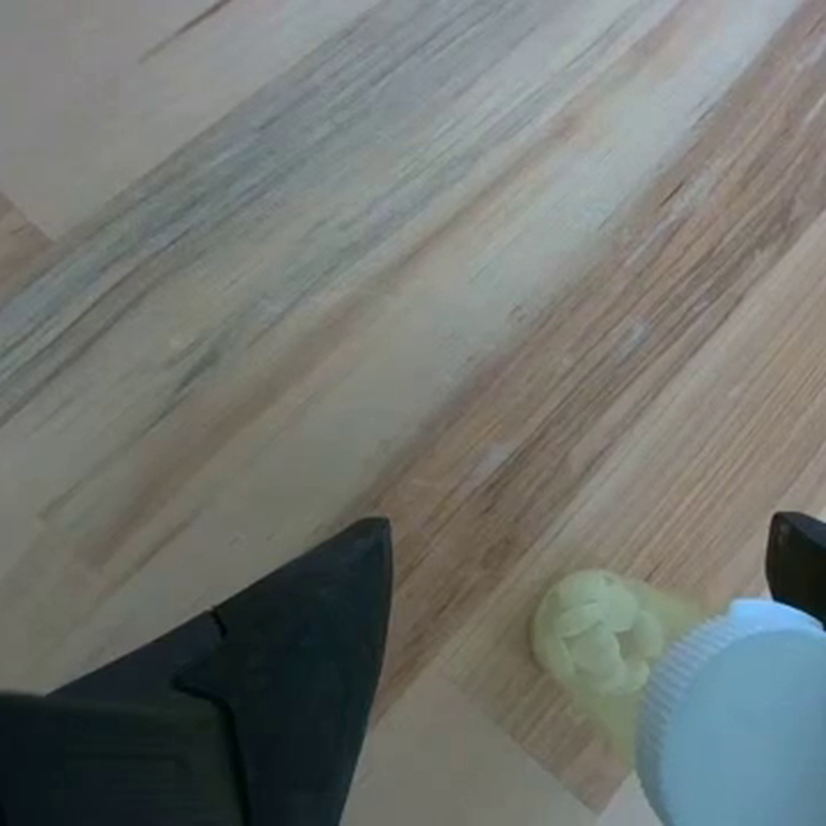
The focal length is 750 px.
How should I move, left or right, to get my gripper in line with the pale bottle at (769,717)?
right
